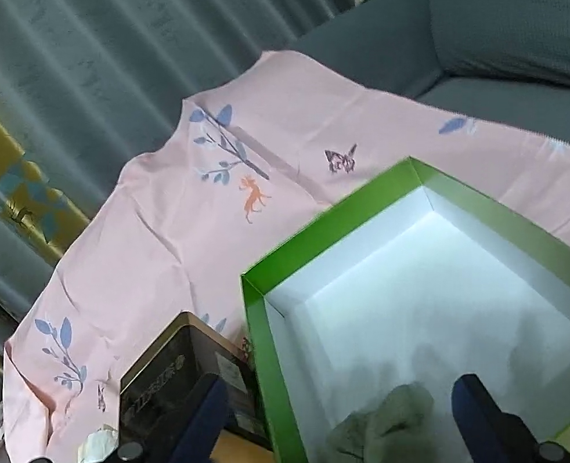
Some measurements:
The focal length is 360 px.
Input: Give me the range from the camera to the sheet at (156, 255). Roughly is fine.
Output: roughly 0.65 meters
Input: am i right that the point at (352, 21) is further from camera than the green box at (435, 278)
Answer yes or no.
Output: yes
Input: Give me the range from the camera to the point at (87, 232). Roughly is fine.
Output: roughly 0.70 meters
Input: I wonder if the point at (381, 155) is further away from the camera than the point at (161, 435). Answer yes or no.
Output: yes
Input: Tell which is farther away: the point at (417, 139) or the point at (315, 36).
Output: the point at (315, 36)
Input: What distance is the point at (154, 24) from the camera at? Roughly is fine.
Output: roughly 0.92 meters
